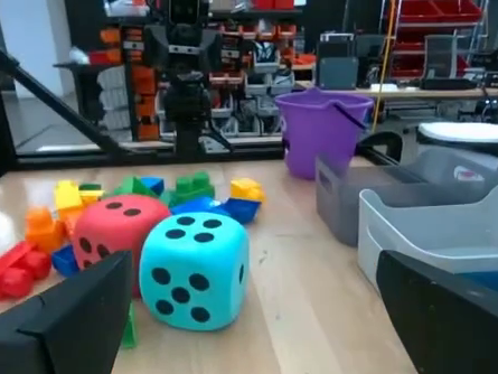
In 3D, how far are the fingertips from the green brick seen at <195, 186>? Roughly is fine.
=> 44 cm away.
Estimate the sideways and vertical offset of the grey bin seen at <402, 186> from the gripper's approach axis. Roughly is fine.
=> To center the grey bin seen at <402, 186> on the tool axis, the gripper moves 18 cm to the right and 7 cm down.
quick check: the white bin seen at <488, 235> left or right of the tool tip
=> It's right for the white bin seen at <488, 235>.
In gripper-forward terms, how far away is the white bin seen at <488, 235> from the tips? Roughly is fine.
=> Estimated 28 cm.
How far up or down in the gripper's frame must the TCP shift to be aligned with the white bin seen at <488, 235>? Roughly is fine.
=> The up/down offset of the white bin seen at <488, 235> from the tool axis, in the end effector's frame, is 12 cm down.
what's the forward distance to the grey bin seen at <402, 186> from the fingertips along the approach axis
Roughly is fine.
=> Approximately 28 cm.
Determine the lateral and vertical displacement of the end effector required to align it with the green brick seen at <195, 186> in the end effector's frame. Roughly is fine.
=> Move the gripper 5 cm to the left and 11 cm down.
